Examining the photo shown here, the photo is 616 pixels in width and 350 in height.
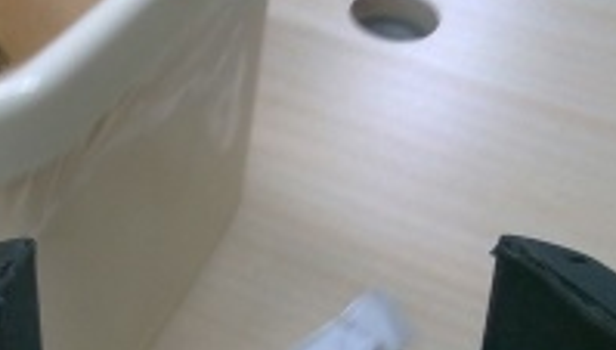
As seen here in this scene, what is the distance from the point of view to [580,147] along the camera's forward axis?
343 millimetres

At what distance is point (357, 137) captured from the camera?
32.9 cm

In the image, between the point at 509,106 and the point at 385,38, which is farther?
the point at 385,38

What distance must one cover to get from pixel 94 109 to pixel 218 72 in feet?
0.205

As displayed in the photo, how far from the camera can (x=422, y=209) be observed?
0.997ft

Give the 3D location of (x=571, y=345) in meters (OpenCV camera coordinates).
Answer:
(0.030, 0.020, 0.083)

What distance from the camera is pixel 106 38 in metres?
0.128

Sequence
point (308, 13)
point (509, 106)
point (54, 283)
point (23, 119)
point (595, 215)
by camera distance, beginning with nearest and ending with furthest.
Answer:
point (23, 119) < point (54, 283) < point (595, 215) < point (509, 106) < point (308, 13)

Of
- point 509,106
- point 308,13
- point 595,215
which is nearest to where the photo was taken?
point 595,215

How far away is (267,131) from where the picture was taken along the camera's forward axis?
0.324 m

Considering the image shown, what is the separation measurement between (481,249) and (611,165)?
8.7cm

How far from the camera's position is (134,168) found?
16.6 cm

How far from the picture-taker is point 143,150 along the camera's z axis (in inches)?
6.50

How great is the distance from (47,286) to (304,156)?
0.572 ft

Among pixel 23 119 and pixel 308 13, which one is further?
pixel 308 13

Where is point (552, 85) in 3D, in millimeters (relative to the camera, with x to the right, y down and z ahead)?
(123, -45, 373)

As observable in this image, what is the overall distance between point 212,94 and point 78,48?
0.071 metres

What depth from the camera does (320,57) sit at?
1.205 feet

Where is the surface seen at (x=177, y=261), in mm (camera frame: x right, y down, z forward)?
(-46, 31, 232)

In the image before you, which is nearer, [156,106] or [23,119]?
[23,119]

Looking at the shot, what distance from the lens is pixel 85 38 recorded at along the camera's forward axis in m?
0.124

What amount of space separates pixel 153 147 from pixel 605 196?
22.9 cm

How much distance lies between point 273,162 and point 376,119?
0.059 meters
